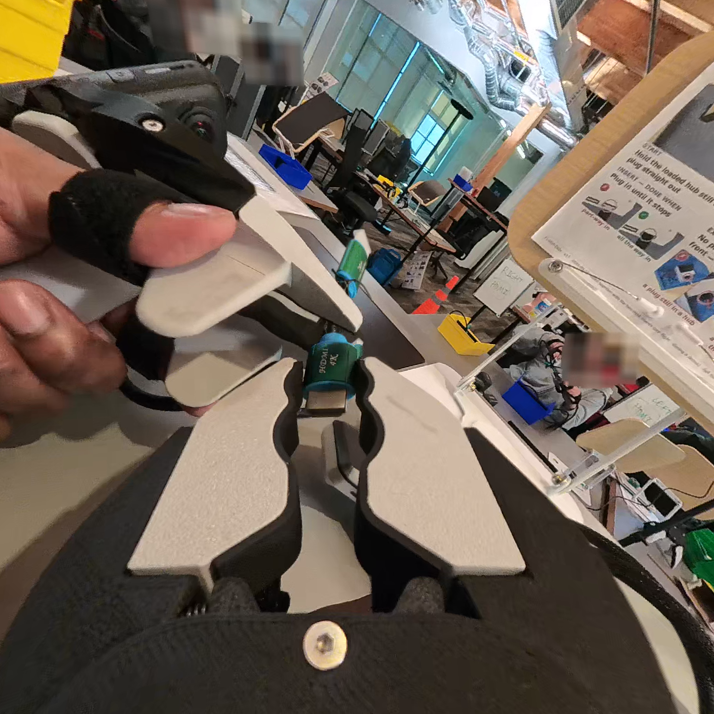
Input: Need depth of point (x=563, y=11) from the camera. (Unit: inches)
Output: Roughly 141.3 in from the viewpoint.
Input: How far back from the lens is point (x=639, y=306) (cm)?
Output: Roughly 35.1 cm.
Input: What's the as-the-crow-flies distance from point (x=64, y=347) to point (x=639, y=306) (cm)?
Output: The distance is about 41.6 cm.
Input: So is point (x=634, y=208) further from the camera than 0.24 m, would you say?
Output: yep
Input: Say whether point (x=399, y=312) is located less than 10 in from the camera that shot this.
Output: nope
